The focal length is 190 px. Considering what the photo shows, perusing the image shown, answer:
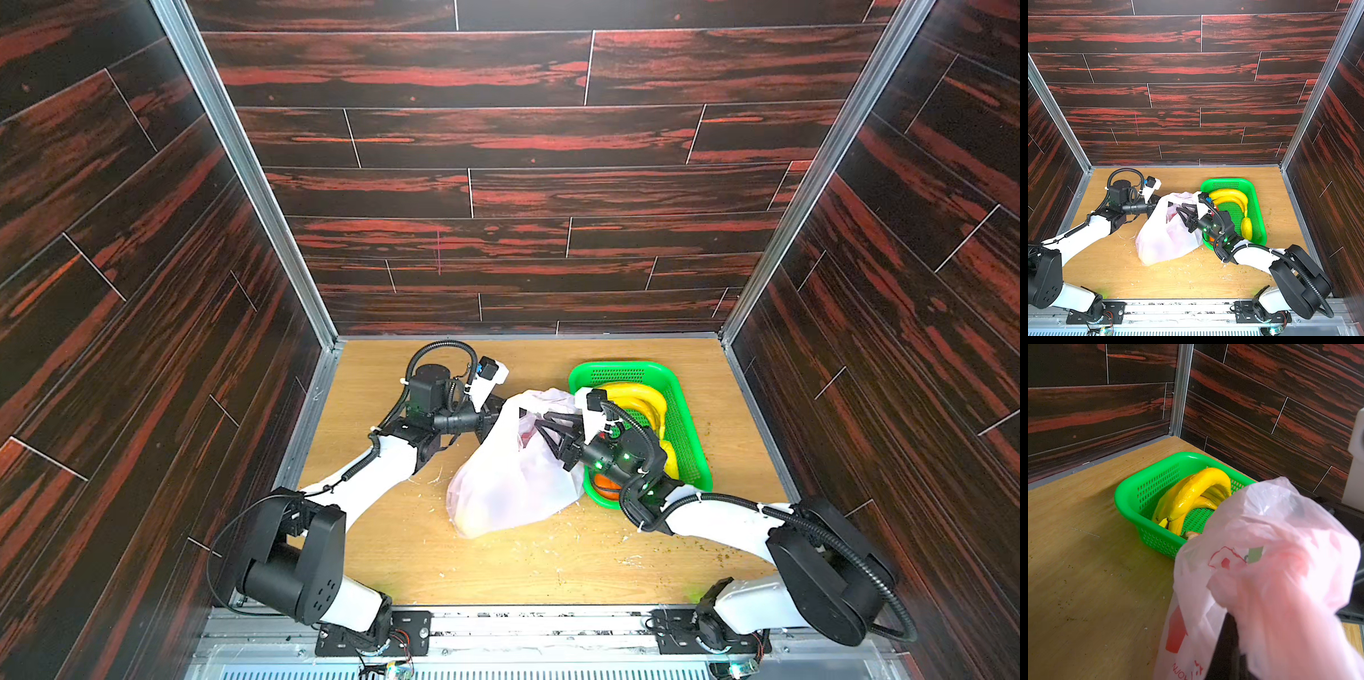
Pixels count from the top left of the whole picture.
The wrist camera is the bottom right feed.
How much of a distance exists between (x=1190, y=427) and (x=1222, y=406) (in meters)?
0.156

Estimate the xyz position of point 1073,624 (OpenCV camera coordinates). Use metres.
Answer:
(-0.155, 0.138, 0.287)

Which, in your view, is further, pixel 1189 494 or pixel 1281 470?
pixel 1281 470

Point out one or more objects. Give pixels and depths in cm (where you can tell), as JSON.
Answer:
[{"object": "pink film", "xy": [1279, 576]}, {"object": "green basket", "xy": [1125, 495], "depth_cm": 33.0}]

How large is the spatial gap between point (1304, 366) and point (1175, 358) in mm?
393

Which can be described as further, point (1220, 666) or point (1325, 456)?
point (1325, 456)

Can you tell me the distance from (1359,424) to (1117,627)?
0.344 meters

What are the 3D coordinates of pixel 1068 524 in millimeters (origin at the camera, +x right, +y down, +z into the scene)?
(-218, 21, 395)

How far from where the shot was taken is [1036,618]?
0.288m

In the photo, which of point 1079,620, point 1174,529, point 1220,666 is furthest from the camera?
point 1174,529

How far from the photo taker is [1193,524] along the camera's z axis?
17.36 inches

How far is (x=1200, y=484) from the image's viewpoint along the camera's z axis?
1.143 feet

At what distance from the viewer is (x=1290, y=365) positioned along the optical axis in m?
0.490

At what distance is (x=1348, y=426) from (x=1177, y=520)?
1.782 feet

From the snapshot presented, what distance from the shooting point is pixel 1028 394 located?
390 mm

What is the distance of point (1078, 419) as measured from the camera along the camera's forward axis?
0.477 meters

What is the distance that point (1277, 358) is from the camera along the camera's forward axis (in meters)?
0.500

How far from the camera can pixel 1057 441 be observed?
466mm
